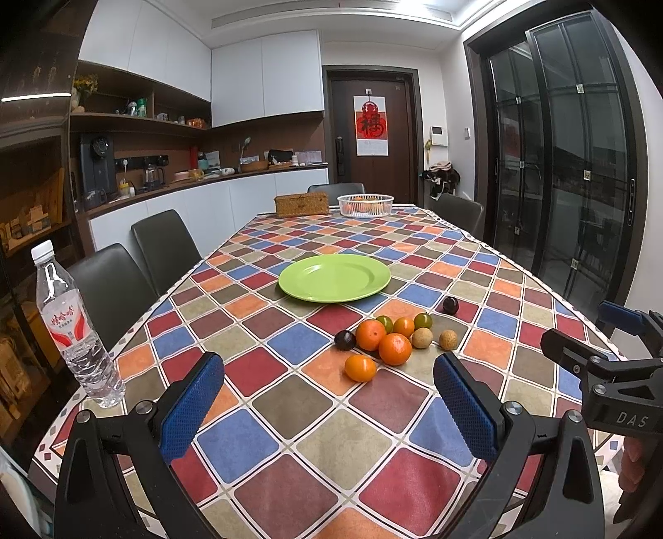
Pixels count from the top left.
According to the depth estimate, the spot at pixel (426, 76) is 1.83 m from the camera.
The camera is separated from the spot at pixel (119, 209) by 0.78 m.
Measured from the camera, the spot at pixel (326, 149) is 2.18 m away.
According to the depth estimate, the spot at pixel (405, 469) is 0.17 m from the camera.
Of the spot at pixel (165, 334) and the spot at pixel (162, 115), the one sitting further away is the spot at pixel (162, 115).
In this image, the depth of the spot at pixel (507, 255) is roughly 1.66 m.
